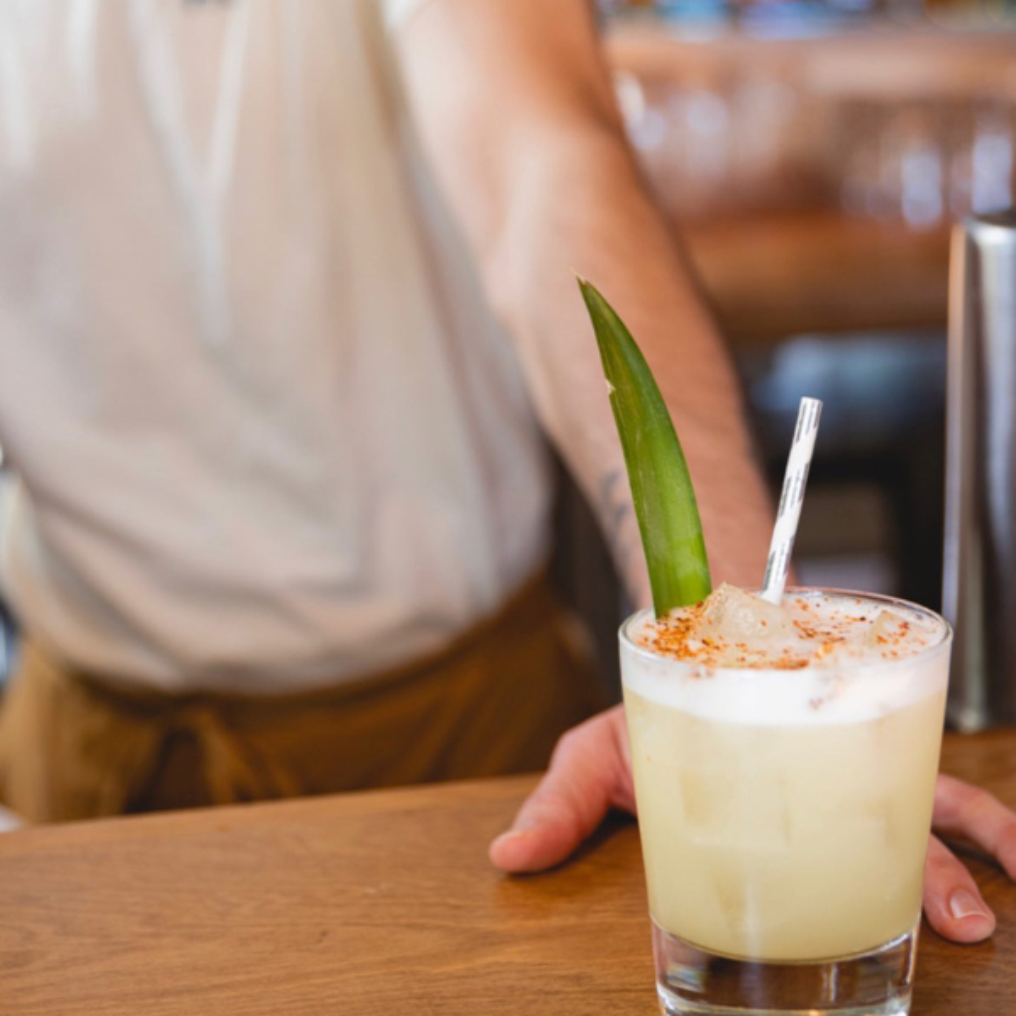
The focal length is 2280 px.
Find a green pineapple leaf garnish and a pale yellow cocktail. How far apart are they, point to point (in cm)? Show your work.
Green pineapple leaf garnish: at (651, 466), depth ≈ 63.3 cm
Pale yellow cocktail: at (788, 778), depth ≈ 59.8 cm
Difference in the image plane ≈ 8.9 cm
Depth difference = 63.3 − 59.8 = 3.5 cm
Total distance = √(difference in the image plane² + depth difference²) = √(8.9² + 3.5²) = 9.6 cm
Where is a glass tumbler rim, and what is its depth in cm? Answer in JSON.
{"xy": [798, 590], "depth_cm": 65.3}
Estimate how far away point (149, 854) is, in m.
0.761
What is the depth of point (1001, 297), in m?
0.909
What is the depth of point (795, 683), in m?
0.587
